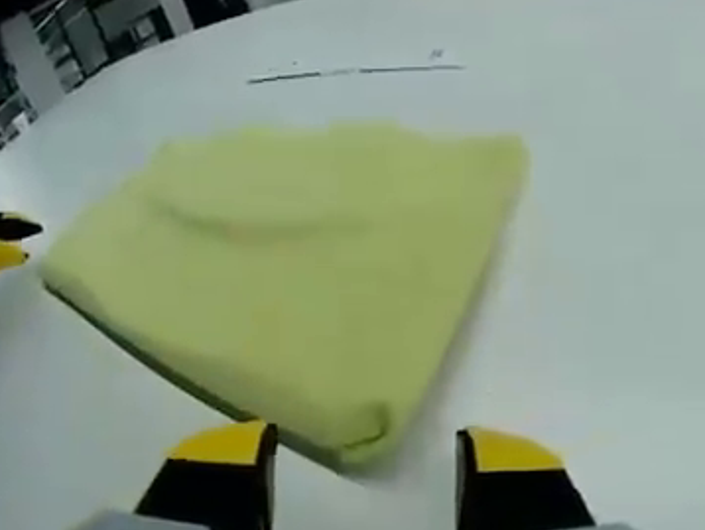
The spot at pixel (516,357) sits 15.5 cm from the camera.
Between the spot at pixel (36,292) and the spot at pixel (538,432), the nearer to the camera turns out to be the spot at pixel (538,432).
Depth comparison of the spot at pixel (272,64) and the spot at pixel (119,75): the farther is the spot at pixel (119,75).
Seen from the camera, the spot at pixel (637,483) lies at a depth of 10.4 cm.
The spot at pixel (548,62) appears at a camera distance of 33.2 cm.
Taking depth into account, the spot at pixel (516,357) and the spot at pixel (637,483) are 7.2 cm apart.
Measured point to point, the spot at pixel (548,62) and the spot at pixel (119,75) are 129.8 cm apart.
